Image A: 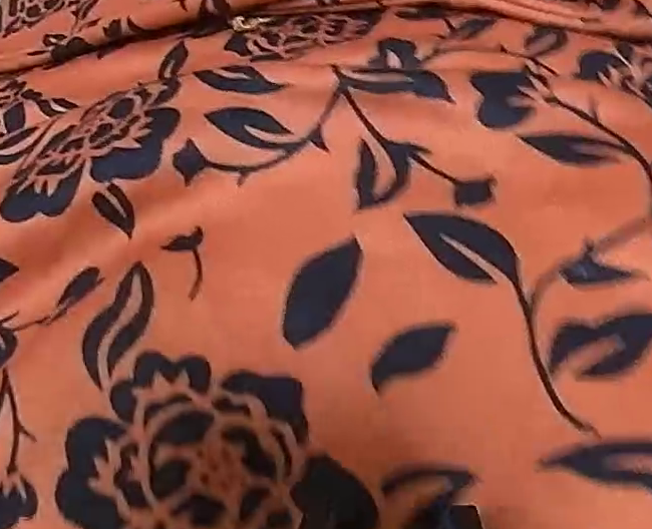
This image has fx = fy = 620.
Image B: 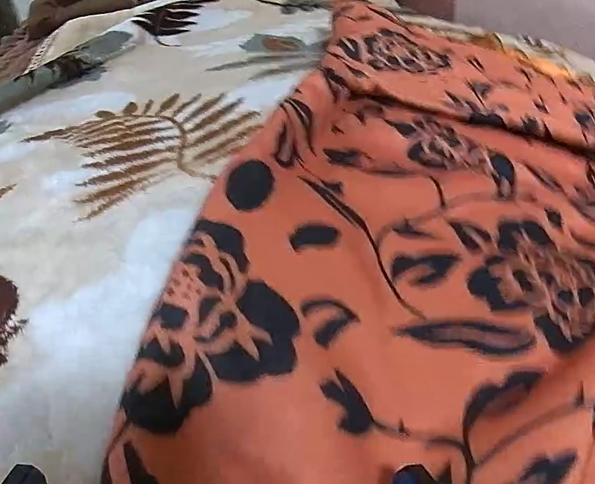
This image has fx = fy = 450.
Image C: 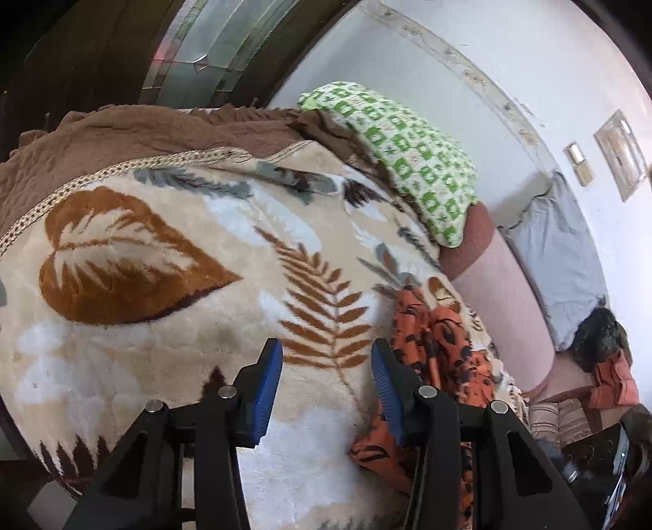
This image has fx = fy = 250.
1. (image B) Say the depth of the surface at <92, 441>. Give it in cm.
11.6 cm
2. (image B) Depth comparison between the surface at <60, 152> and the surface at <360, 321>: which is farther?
The surface at <60, 152>
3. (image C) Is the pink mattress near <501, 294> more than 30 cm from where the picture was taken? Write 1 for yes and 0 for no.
1
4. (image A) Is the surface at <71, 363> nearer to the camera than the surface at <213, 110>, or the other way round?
The surface at <71, 363>
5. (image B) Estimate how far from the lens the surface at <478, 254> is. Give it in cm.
16.8 cm
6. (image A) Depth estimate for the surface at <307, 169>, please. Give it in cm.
18.6 cm
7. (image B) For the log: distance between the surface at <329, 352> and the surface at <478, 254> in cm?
8.2 cm
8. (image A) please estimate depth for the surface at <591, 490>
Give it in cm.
11.0 cm
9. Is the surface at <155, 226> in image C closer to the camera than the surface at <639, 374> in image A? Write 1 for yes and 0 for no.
0
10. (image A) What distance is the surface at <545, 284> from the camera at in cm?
14.2 cm
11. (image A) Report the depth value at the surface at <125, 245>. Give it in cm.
18.3 cm
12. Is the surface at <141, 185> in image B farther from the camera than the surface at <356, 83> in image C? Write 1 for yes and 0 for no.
0
